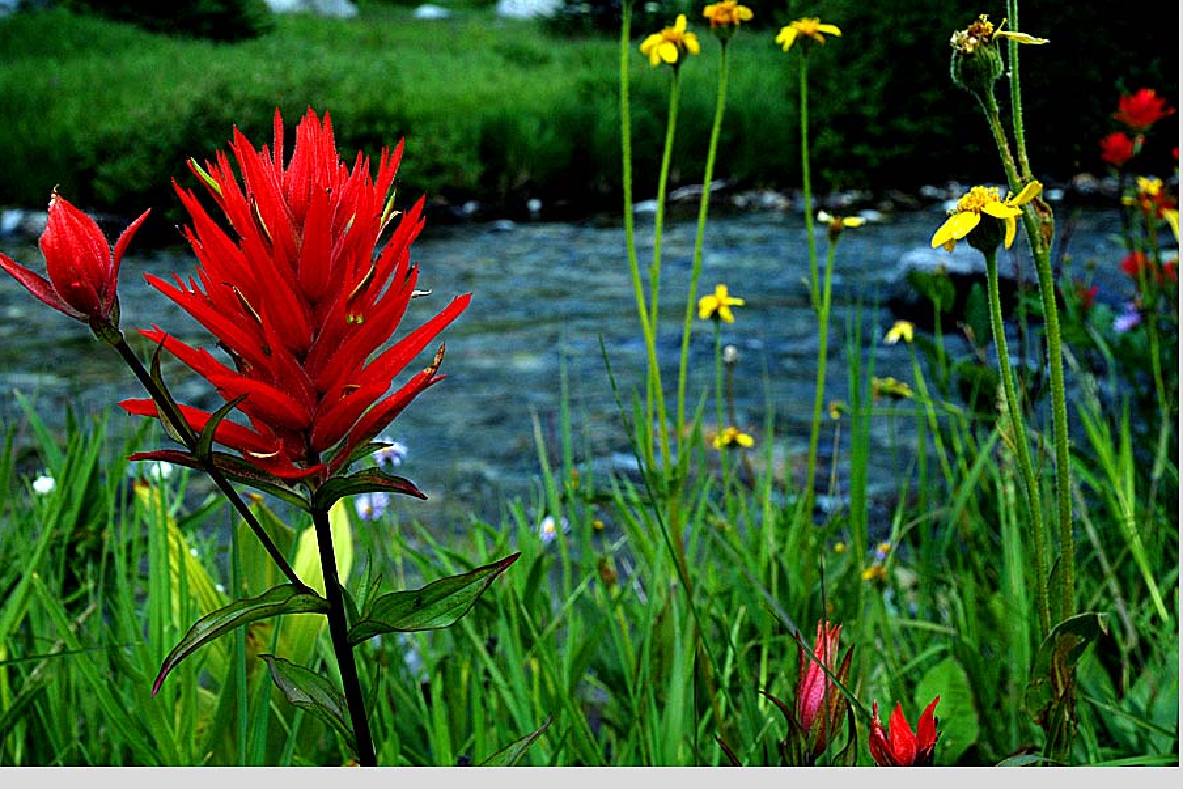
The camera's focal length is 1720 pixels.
Depth to the surface at 325,482, please.
0.41 m
is the red indian paintbrush flower located at 301,302 closer than 0.61 m to the camera
True or false?
true
The surface at 236,312 — depth?
0.40 m
